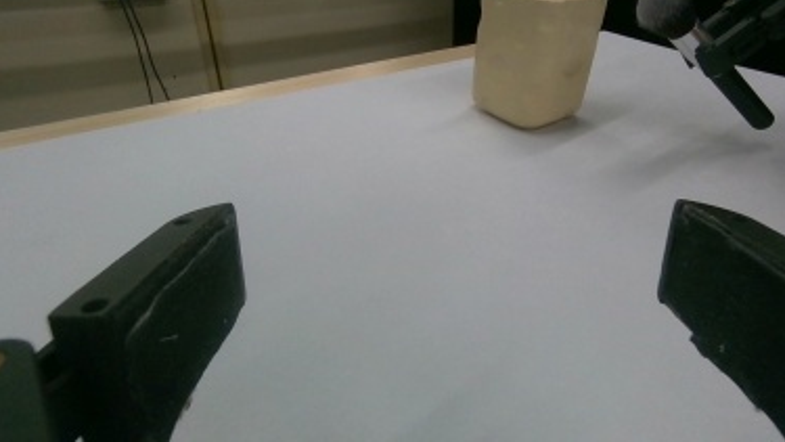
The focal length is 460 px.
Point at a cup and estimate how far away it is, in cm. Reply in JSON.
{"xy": [543, 13], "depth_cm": 33.6}
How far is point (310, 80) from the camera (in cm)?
54.1
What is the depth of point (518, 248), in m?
0.264
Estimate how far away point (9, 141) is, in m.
0.396
